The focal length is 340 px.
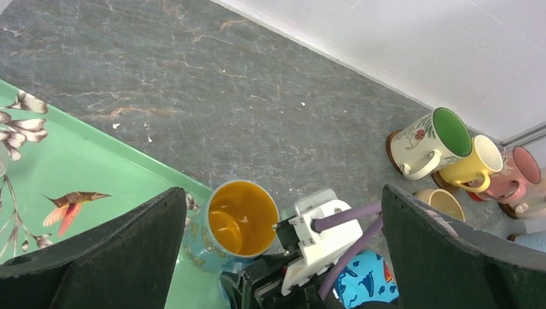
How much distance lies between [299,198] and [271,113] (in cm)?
15.8

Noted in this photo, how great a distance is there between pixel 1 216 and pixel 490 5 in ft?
2.660

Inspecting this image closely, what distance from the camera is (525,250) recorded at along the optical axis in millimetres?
78

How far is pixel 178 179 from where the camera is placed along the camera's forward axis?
0.461 metres

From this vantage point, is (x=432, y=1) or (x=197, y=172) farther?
(x=432, y=1)

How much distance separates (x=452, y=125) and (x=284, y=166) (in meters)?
0.344

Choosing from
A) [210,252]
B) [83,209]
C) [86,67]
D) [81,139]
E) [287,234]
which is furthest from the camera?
[86,67]

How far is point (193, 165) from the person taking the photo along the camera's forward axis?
0.491 m

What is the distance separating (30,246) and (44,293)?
380mm

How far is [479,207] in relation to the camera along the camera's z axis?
74.2 centimetres

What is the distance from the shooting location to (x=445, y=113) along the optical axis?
0.624 metres

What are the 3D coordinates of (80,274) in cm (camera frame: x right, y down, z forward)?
(-4.1, 2.6, 7.4)

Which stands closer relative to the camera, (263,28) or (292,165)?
(292,165)

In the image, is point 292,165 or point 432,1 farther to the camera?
point 432,1

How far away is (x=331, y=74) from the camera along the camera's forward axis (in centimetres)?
70.9

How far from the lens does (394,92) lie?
2.564ft

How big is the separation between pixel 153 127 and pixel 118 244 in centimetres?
42.3

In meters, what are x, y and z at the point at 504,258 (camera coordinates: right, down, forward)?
(0.049, 0.022, 0.070)

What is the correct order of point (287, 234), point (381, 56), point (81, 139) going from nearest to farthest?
1. point (287, 234)
2. point (81, 139)
3. point (381, 56)

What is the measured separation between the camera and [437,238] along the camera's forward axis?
9.1 centimetres

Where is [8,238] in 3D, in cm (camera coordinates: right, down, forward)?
(-27.7, 8.7, 36.3)

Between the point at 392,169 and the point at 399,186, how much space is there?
0.035 m

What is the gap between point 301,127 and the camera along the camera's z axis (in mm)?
610
